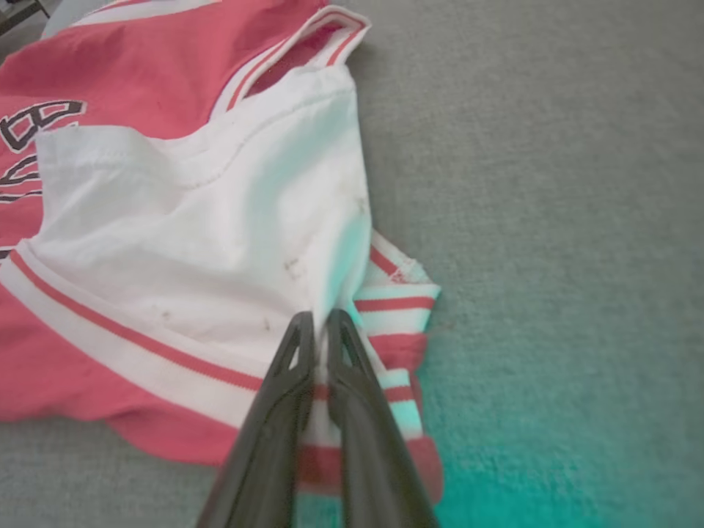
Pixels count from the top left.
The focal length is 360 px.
> From this vantage point, how far off is the grey cushion at column 543, row 455? Measure in cm. Use a full sentence.
The grey cushion at column 543, row 455 sits 8.6 centimeters from the camera.
> How far is the grey cushion at column 543, row 455 away from the jersey at column 154, row 241? Measure in cm. Use a full sentence.
From the grey cushion at column 543, row 455 to the jersey at column 154, row 241 it is 12.4 centimeters.
> What is the distance between the camera and the surface at column 408, row 65? Measure in cm. Use a full sentence.
Measured from the camera, the surface at column 408, row 65 is 16.4 centimeters away.
> Estimate, in the real 3D scene, the distance from the surface at column 246, row 397 to the surface at column 240, row 162. Measure in cm. Use a full sentence.
The segment joining the surface at column 246, row 397 and the surface at column 240, row 162 has a length of 7.7 centimeters.
